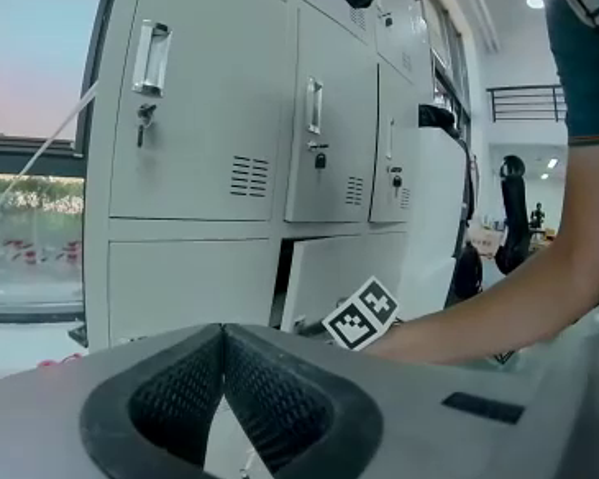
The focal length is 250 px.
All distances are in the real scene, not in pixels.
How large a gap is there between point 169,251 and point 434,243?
0.963 meters

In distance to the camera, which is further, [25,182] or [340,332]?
[25,182]

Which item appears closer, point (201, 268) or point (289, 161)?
point (201, 268)

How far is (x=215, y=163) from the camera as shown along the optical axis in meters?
0.341

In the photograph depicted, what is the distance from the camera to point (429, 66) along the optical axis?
36.87 inches

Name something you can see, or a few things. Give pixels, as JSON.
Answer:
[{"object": "large window", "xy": [7, 115]}]

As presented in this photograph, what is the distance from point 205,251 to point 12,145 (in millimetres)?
954

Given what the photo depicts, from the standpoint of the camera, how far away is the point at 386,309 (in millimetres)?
371

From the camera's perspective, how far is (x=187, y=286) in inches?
13.96

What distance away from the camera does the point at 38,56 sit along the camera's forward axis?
46.2 cm

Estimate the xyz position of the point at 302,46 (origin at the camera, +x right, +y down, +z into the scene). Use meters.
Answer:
(0.029, -0.372, 0.412)

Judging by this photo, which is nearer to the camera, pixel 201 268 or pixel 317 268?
pixel 201 268

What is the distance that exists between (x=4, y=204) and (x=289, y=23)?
1205mm

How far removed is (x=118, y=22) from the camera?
0.187 m

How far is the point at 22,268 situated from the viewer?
0.642 m

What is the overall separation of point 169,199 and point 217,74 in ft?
0.673

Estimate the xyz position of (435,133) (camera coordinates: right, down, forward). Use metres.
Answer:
(0.522, -0.367, 0.873)

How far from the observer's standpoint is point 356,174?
0.602 m
